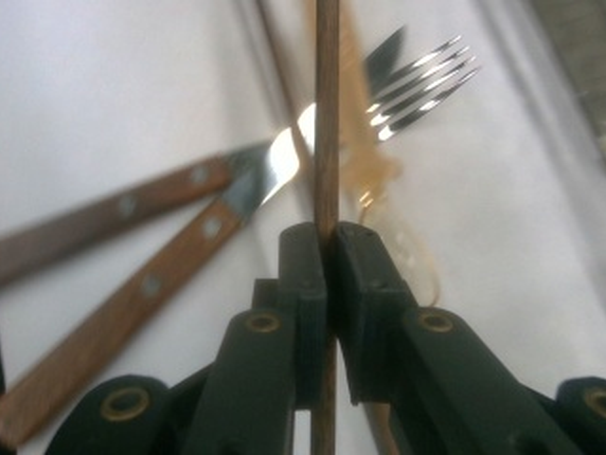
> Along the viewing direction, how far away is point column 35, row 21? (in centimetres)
About 16.0 cm.
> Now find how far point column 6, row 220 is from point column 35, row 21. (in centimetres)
Estimated: 8.2 cm.
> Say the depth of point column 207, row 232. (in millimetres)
Approximately 140 mm.
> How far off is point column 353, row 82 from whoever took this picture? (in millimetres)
Roughly 156 mm from the viewpoint.
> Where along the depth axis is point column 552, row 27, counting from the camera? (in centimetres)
Close to 18.9 cm.
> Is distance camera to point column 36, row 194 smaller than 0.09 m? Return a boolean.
false
